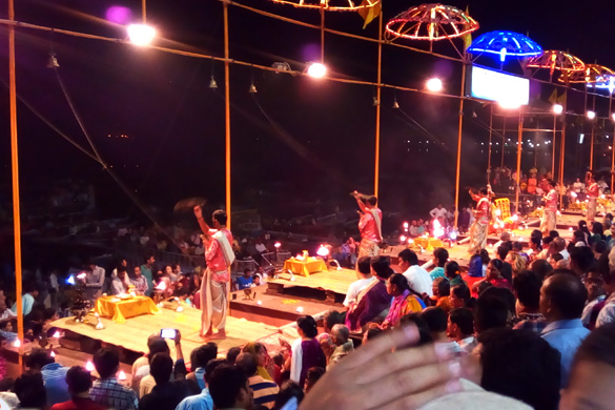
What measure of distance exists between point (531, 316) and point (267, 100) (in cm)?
3560

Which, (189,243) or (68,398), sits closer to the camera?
(68,398)

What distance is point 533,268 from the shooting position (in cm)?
620

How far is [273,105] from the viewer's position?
1546 inches

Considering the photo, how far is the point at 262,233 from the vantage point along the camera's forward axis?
23.8m

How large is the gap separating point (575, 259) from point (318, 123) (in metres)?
35.6

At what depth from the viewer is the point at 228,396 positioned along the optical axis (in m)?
3.69

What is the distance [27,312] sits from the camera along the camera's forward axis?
34.1 ft

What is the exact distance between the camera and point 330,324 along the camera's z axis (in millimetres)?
6522

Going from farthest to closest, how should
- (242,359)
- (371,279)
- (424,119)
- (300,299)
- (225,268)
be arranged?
(424,119), (300,299), (225,268), (371,279), (242,359)

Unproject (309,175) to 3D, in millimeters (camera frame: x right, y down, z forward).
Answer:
(159, -2246, 42742)

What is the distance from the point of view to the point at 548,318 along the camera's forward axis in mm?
3749

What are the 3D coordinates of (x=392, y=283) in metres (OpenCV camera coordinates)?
(0.93, 0.85, 6.17)

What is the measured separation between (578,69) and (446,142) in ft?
63.8

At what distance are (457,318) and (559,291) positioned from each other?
1.02m

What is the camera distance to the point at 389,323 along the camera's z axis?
19.2 ft

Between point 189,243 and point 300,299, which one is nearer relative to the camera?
point 300,299

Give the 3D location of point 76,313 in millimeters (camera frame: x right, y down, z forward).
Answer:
(-3888, 1830, 9545)

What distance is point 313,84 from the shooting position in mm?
36475

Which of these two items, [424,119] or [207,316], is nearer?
[207,316]

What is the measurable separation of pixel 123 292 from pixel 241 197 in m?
27.1

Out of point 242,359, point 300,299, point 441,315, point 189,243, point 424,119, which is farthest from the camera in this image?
point 424,119

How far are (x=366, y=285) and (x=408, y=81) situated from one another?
84.5ft
